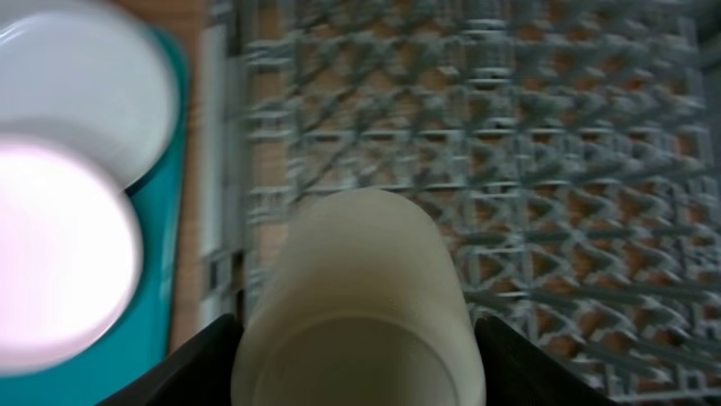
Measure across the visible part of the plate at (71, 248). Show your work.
Real span ≈ 17.4 cm
Edge pixels: (70, 152), (70, 356)
Span in pixels = 356 − 152 = 204 px
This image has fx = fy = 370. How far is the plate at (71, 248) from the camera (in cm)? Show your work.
Depth = focal length × real span ÷ span in pixels = 370 × 17.4 ÷ 204 = 31.6 cm
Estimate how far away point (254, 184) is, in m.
0.32
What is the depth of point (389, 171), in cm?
34.1
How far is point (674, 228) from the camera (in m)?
0.36
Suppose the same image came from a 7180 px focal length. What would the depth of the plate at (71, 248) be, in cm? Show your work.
Depth = focal length × real span ÷ span in pixels = 7180 × 17.4 ÷ 204 = 612.4 cm
